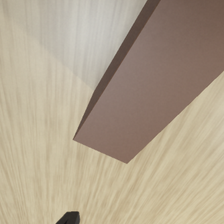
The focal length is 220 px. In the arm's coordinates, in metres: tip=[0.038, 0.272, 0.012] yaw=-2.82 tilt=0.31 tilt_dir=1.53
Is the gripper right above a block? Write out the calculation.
Block: at (166, 64)
Spot straight below the gripper: (168, 88)
Error right in the picture: about -0.003 m
Error up in the picture: about 0.018 m
Picture right, in the arm's axes = (cos(yaw), sin(yaw)) = (cos(-2.82), sin(-2.82)) = (-0.949, -0.316)
Picture up, in the arm's axes = (-sin(yaw), cos(yaw)) = (0.316, -0.949)
Move = error right * picture right + error up * picture up = -0.003 * (-0.949, -0.316) + 0.018 * (0.316, -0.949) = (0.009, -0.016) m
Goal = tip + move = (0.038, 0.272) + (0.009, -0.016) = (0.047, 0.256) m
Distance to move = sqrt(0.009^2 + (-0.016)^2) = 0.018 m
Lined up (within 0.02 m)? 0.018 < 0.02, so yes
